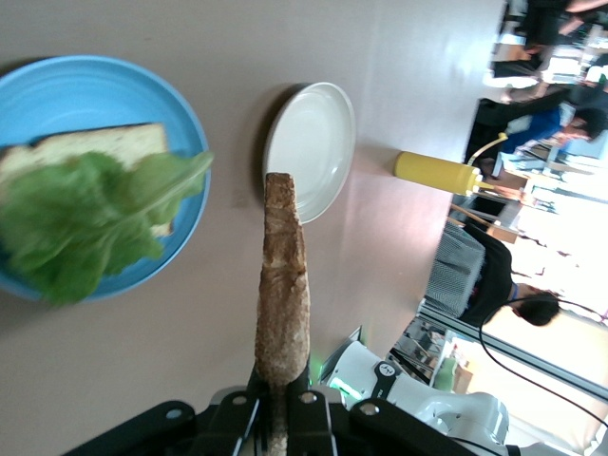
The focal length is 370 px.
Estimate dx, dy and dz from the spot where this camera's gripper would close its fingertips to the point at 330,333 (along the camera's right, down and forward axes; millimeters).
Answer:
(64, 175, 694)

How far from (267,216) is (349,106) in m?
0.436

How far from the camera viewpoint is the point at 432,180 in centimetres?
79.4

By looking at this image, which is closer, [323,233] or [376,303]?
[323,233]

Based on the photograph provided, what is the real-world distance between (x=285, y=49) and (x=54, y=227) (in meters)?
0.322

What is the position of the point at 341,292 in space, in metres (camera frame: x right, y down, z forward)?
(0.078, 0.135, 0.829)

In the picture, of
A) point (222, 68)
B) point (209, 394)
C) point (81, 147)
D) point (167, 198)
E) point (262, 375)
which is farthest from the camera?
point (209, 394)

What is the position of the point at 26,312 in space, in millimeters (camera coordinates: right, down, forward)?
(-235, 67, 305)

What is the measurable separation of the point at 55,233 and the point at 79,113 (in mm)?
96

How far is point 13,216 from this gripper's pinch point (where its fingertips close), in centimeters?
22.8

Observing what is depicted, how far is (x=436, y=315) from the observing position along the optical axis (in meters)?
1.638

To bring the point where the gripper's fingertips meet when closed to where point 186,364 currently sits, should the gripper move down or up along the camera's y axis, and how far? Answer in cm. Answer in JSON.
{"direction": "down", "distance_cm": 11.3}

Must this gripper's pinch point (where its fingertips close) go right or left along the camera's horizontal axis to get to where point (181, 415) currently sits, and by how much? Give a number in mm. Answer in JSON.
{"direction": "left", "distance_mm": 27}

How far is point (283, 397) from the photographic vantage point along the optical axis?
0.128m

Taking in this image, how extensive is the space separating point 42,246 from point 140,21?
0.196 m

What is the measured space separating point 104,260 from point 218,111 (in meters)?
0.194

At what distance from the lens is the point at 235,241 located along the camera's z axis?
48.6cm

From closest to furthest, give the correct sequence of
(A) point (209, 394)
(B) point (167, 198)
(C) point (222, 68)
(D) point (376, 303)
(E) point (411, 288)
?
(B) point (167, 198)
(C) point (222, 68)
(A) point (209, 394)
(D) point (376, 303)
(E) point (411, 288)

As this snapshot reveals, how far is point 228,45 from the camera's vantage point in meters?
0.377

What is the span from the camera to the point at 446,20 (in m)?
0.810

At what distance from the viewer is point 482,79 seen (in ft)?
3.983

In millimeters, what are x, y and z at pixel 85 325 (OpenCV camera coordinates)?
(-213, 90, 352)

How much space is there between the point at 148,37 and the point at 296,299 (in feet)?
0.959

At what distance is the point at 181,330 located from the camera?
45.9cm

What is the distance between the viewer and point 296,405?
0.373 feet

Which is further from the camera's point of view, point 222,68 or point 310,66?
point 310,66

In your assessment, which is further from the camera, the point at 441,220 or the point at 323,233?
the point at 441,220
